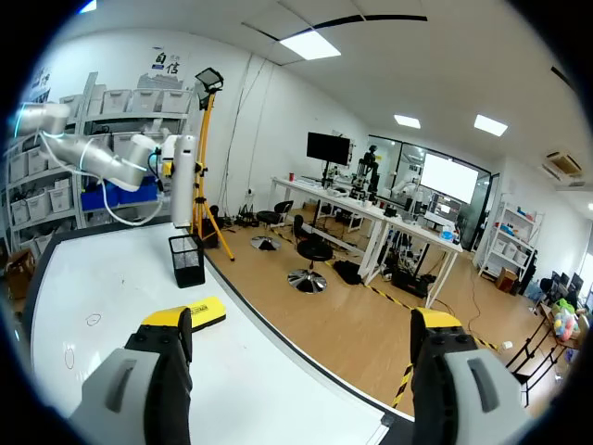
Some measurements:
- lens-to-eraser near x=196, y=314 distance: 0.29 m
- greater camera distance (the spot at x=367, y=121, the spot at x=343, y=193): the spot at x=367, y=121
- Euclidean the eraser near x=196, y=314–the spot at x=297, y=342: 1.06 m
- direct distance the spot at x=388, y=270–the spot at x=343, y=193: 1.10 m
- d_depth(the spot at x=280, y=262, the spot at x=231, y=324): 1.72 m
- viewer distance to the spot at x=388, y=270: 2.20 m
